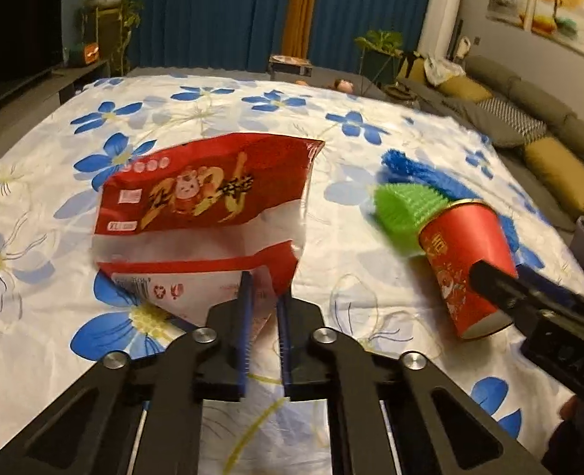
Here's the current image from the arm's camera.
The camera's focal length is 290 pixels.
**Depth-wise, the spot at (x=466, y=220) or the spot at (x=272, y=296): which comes first?**
spot at (x=272, y=296)

**Depth order question: does the spot at (x=311, y=296) come after the spot at (x=205, y=360) going away from the camera? (Y/N)**
Y.

**Of the spot at (x=415, y=373) and the spot at (x=25, y=300), which has the smaller depth?**
spot at (x=415, y=373)

**What's the depth of the spot at (x=413, y=266) in this frame in meters? Just the number.**
0.216

**From the spot at (x=205, y=360), how far is the spot at (x=25, y=300) in meters? Just the number.**
0.151

**What distance separates the spot at (x=272, y=296) from the spot at (x=413, y=266) in meters? Just the number.**
0.140

